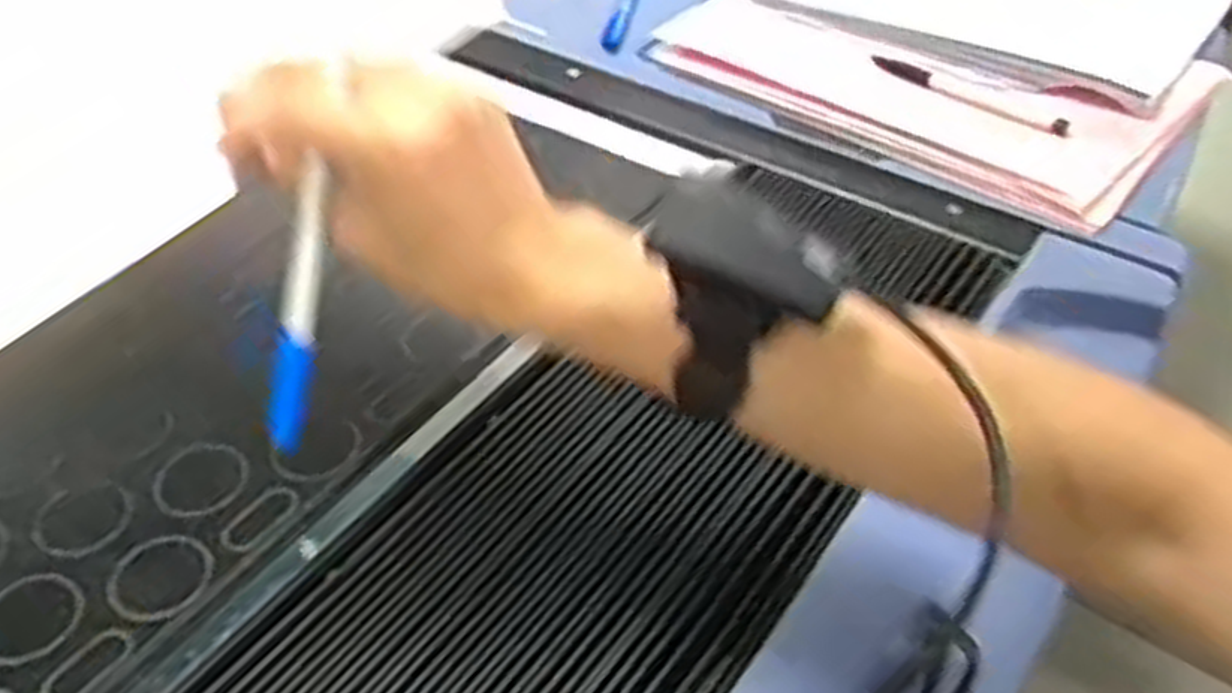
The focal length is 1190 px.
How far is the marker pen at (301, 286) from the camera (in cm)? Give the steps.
Edge pixels: (315, 155), (283, 455)
Real span parallel to the image plane ~ 11.5 cm
Span in pixels = sqrt((315 - 283)**2 + (455 - 155)**2) = 302 px
Depth = focal length * real span / span in pixels = 1190 * 11.5 / 302 = 45.3 cm
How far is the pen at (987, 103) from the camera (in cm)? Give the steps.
Edge pixels: (873, 55), (1070, 127)
Real span parallel to the image plane ~ 13.5 cm
Span in pixels = sqrt((1070 - 873)**2 + (127 - 55)**2) = 210 px
Depth = focal length * real span / span in pixels = 1190 * 13.5 / 210 = 76.5 cm
